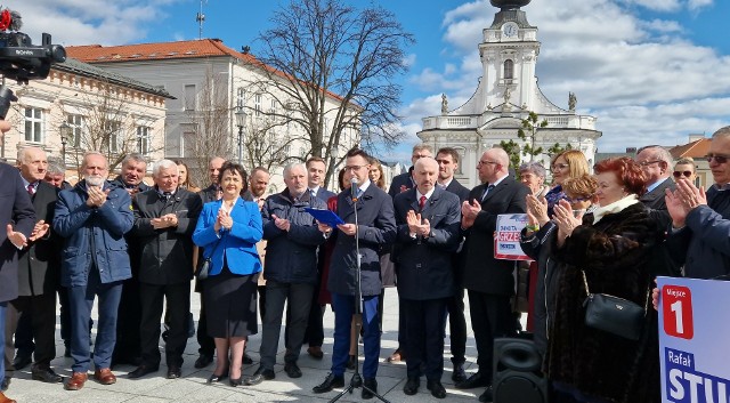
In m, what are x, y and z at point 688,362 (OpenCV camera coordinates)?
(1.74, 0.86, 3.02)

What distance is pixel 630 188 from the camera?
12.5ft

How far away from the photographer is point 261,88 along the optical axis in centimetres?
3080

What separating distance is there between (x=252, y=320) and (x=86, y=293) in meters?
1.58

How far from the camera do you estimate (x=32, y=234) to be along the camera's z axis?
5.14 meters

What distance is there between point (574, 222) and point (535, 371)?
1.28m

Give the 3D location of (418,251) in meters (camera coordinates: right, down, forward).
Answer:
(0.49, 0.47, 5.22)

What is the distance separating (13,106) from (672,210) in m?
24.2

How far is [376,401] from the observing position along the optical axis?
5.03 m

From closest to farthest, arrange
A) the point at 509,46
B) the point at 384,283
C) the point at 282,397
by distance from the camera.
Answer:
the point at 282,397 < the point at 384,283 < the point at 509,46

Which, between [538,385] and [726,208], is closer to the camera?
[726,208]

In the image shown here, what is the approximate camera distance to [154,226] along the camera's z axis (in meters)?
5.50

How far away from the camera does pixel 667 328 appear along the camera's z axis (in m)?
3.17

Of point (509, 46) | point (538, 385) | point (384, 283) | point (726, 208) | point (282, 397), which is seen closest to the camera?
point (726, 208)

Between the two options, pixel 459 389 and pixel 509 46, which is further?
pixel 509 46

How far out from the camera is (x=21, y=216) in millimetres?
4941

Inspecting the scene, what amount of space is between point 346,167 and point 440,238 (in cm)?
131

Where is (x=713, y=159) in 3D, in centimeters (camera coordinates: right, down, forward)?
(208, -25, 335)

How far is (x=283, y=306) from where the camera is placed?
576cm

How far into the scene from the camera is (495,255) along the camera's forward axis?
5066 millimetres

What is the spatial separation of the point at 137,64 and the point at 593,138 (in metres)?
51.9

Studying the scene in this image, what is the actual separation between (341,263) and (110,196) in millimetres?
2307

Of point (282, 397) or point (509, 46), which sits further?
point (509, 46)
